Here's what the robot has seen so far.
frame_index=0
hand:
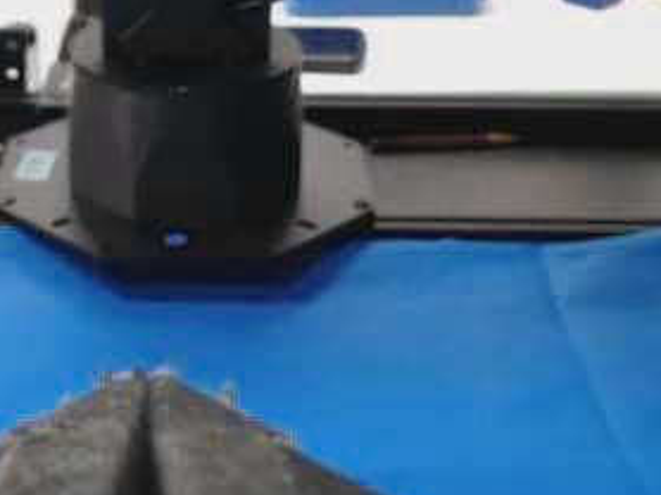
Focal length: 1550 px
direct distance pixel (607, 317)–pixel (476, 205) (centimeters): 12.5
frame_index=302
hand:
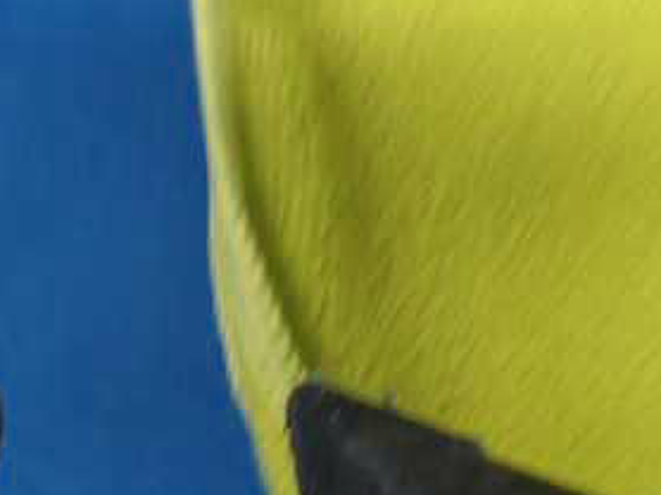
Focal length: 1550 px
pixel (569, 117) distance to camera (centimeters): 22.6
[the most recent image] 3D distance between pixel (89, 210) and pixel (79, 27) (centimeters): 2.9
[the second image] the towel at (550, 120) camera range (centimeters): 22.6
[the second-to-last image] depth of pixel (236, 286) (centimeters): 79.7
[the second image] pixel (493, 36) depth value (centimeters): 22.7
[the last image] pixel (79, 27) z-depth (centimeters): 23.8
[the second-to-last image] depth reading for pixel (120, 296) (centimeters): 78.3
